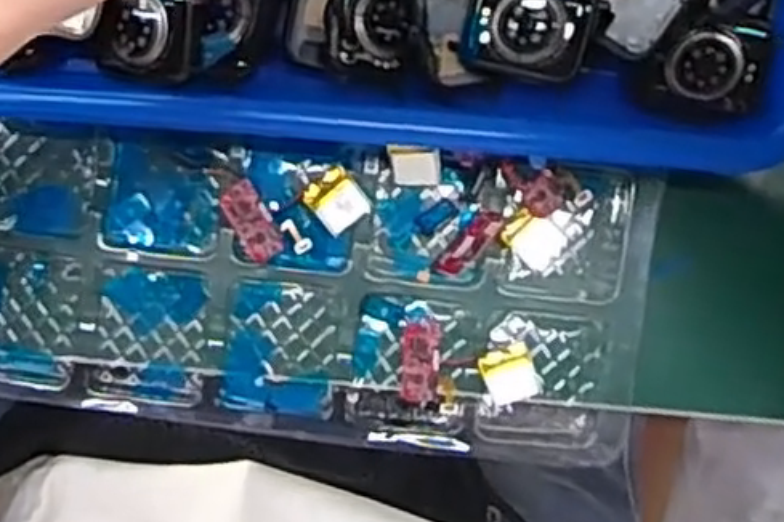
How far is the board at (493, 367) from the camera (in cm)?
37.5
